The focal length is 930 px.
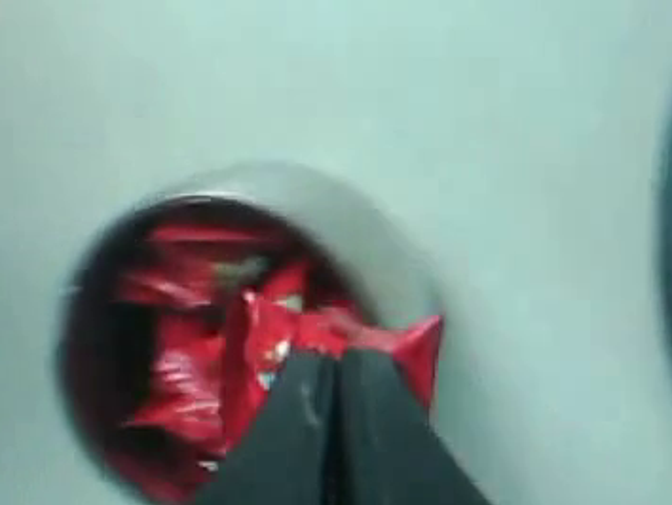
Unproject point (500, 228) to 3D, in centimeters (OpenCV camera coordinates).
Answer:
(4.3, -0.6, 24.4)

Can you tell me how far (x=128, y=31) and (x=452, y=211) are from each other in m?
0.103

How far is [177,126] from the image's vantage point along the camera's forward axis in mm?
259

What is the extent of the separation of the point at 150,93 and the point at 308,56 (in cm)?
4.7

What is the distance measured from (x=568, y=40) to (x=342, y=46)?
5.9cm

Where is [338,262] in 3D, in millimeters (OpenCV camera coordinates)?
(1, 2, 178)

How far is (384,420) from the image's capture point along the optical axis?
0.098 meters

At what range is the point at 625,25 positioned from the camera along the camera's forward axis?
23.1cm

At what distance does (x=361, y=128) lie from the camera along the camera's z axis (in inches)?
9.79

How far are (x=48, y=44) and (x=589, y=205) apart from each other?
0.156 meters

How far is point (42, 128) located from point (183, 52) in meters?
0.048

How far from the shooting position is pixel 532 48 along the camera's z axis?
23.6 centimetres

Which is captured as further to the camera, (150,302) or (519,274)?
(519,274)

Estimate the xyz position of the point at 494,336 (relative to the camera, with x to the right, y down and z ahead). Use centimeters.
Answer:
(4.2, 2.2, 24.9)

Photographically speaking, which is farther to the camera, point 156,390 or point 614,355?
point 614,355

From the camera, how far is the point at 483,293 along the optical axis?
0.813 feet

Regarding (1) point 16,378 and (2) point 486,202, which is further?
(1) point 16,378

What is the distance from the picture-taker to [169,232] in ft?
0.616

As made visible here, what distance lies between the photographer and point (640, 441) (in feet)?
0.799

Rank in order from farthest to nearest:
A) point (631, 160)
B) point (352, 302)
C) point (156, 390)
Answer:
point (631, 160) → point (156, 390) → point (352, 302)

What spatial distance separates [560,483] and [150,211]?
133 millimetres

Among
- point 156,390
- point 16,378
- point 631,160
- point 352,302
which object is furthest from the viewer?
point 16,378

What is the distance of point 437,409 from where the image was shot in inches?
10.03
